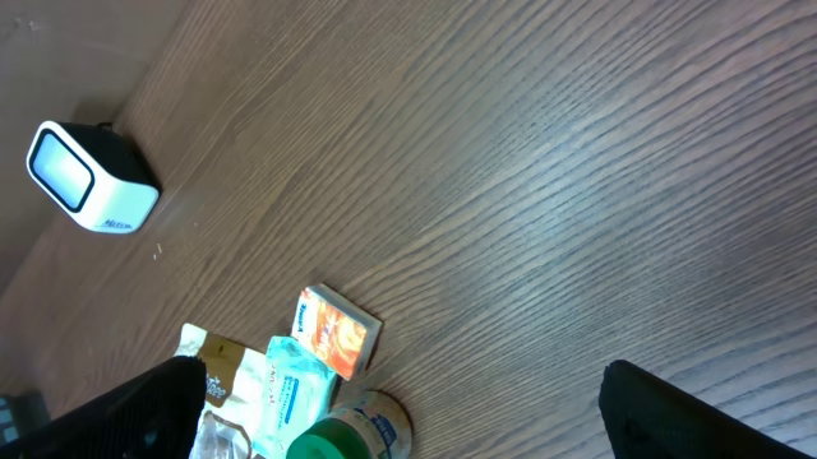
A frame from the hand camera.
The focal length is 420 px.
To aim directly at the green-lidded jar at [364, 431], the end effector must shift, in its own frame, down.
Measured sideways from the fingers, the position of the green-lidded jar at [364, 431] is 3.1 centimetres to the left.
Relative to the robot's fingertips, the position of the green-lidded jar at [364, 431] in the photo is lower.
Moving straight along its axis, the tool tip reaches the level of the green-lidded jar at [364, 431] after 14.6 centimetres.
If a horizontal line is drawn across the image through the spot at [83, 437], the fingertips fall above it.
